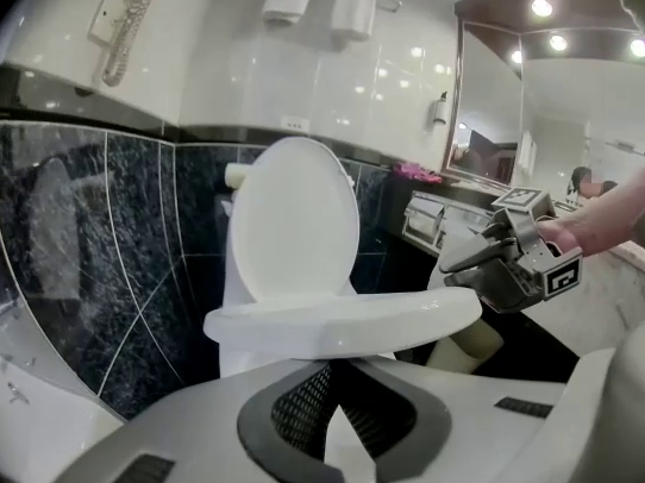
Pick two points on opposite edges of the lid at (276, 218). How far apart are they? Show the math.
Real size ≈ 34.7 cm
Edges: (230, 223), (357, 212)
Size in the image = √((357 - 230)² + (223 - 212)²) = 127 px
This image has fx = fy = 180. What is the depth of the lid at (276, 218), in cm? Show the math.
Distance = focal length · real size / size in the image = 180 · 34.7 / 127 = 49.2 cm
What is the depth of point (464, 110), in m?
0.686
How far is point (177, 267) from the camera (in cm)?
53.5
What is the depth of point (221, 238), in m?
0.620
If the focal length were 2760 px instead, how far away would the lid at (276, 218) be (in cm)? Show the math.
Distance = focal length · real size / size in the image = 2760 · 34.7 / 127 = 754.1 cm
